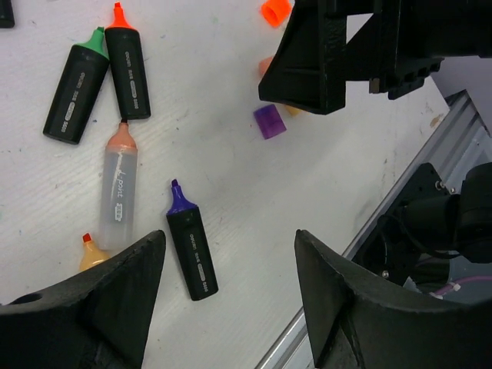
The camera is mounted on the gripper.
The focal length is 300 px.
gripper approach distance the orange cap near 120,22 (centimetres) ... 18.6
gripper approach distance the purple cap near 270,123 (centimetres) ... 16.7
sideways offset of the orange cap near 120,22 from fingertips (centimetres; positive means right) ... -9.9
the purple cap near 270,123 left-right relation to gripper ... right
